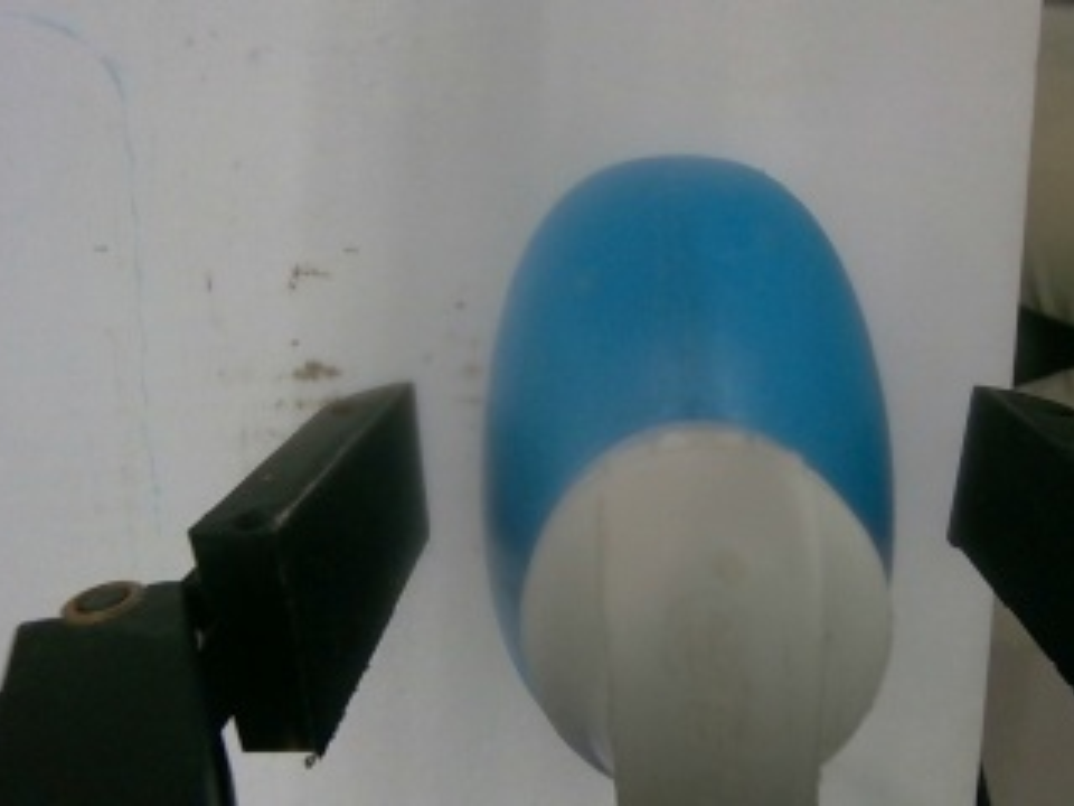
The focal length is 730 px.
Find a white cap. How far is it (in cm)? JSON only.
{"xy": [703, 612], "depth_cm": 5.7}
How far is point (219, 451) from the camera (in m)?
0.257
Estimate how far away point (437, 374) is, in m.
0.251
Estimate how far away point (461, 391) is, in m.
0.252
